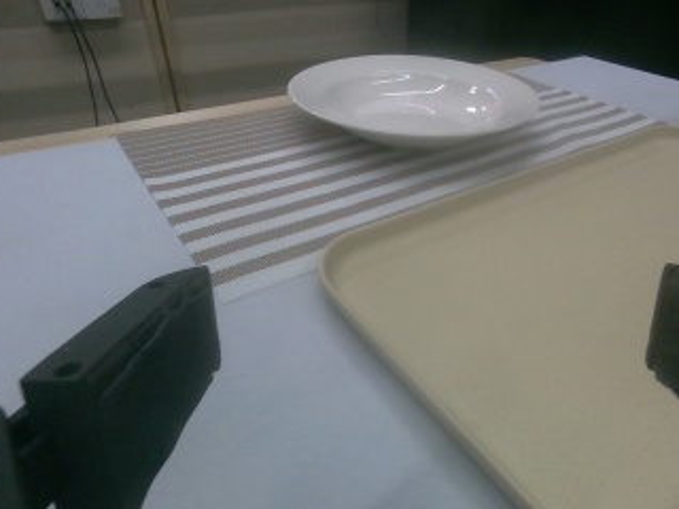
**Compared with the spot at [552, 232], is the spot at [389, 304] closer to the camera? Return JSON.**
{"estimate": true}

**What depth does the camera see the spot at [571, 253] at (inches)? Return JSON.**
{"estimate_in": 9.9}

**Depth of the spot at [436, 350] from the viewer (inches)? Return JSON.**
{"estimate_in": 7.8}

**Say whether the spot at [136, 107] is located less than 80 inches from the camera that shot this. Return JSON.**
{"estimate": true}

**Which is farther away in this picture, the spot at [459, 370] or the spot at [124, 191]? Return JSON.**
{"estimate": "spot at [124, 191]"}

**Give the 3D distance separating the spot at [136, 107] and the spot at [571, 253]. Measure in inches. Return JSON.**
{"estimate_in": 56.0}

